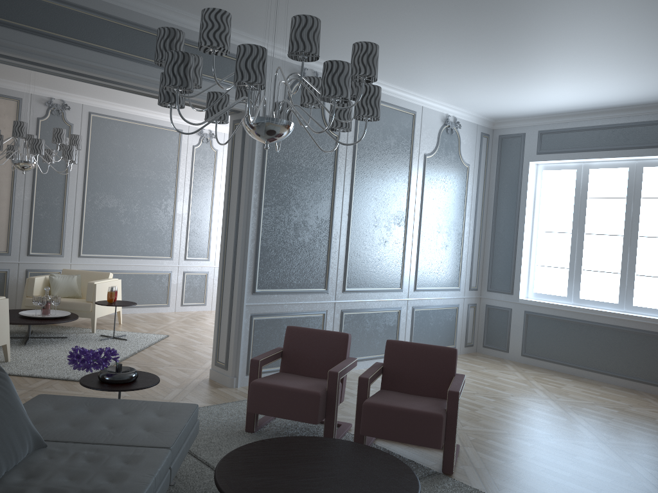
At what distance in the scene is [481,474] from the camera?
317cm

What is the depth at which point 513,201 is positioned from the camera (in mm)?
6525

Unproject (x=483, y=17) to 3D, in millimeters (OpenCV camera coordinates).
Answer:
(998, -1419, 3678)

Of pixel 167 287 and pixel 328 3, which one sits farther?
pixel 167 287

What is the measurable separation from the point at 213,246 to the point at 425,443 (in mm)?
5966

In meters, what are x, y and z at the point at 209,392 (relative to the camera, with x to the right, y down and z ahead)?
(-0.91, 1.19, 4.33)

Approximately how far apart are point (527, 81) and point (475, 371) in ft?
9.28

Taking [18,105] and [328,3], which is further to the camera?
[18,105]

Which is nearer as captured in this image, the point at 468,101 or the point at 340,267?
the point at 340,267

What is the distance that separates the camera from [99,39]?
367 cm

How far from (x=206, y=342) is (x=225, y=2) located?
3.67 meters

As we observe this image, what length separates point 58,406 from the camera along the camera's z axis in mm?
2686

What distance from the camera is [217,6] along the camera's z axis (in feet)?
12.6

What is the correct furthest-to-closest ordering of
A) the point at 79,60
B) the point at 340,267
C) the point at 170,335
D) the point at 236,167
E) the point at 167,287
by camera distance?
the point at 167,287 → the point at 170,335 → the point at 340,267 → the point at 236,167 → the point at 79,60

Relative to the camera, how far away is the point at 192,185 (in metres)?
8.18

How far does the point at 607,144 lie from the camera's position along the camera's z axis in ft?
19.0

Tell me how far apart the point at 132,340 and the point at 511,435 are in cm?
389

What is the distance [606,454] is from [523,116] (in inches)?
153

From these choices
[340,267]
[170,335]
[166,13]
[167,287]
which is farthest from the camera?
[167,287]

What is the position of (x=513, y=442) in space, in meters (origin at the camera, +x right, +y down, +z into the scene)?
(1.20, 1.35, 3.73)

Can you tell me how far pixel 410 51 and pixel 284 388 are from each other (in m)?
2.74

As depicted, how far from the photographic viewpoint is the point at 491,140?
6.76 metres

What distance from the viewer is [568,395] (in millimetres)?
5076
